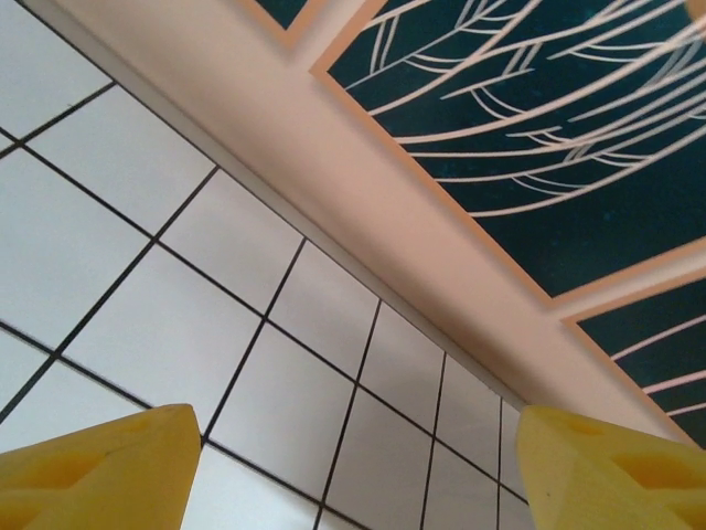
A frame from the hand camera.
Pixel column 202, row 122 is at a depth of 387 mm.
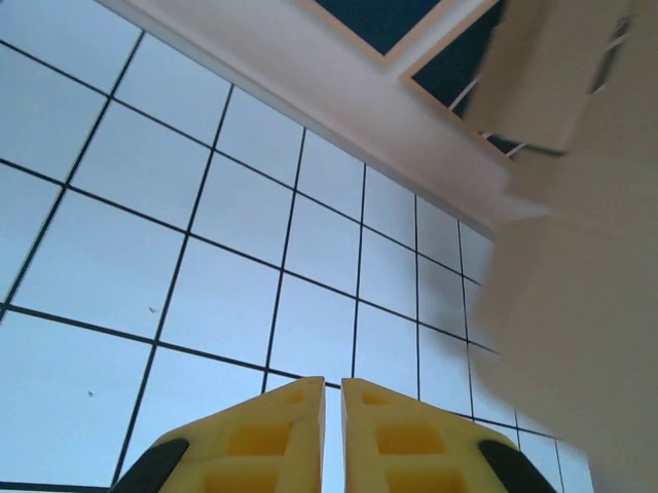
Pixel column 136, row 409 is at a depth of 291 mm.
